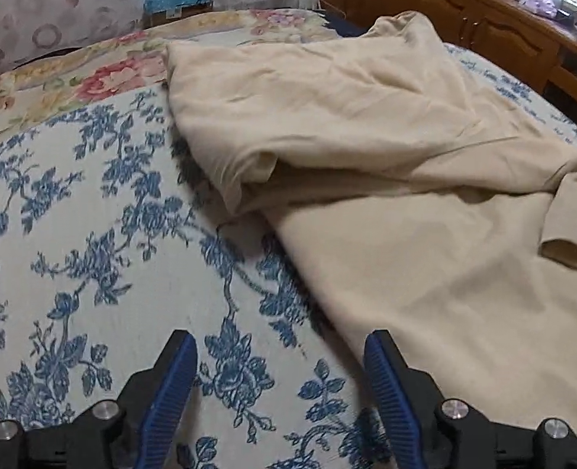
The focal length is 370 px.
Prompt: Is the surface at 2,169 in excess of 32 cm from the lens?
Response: no

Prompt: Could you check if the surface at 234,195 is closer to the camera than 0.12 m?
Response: no

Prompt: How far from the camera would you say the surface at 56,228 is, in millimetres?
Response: 176 mm

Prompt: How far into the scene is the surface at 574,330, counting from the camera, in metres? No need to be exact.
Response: 0.13 m

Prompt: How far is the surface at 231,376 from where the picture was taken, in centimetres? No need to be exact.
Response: 13 cm

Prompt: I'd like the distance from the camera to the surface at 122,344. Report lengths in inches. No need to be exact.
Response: 5 in

